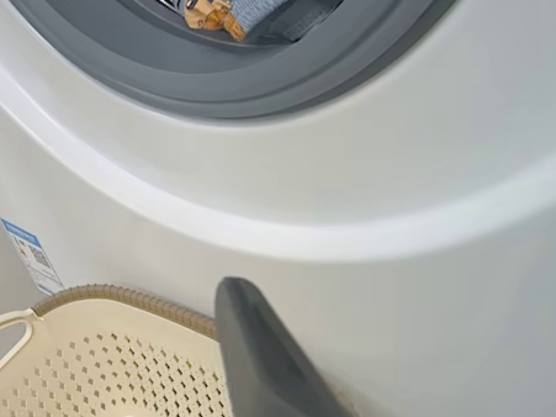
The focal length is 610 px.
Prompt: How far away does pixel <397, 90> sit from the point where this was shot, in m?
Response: 0.259 m.

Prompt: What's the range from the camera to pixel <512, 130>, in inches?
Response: 9.5 in.

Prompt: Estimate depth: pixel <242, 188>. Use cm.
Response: 34.8 cm.

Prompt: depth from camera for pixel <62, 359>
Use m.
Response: 0.479 m.

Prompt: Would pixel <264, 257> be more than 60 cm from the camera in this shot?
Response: No.

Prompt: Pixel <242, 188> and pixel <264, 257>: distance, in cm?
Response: 4.0 cm.

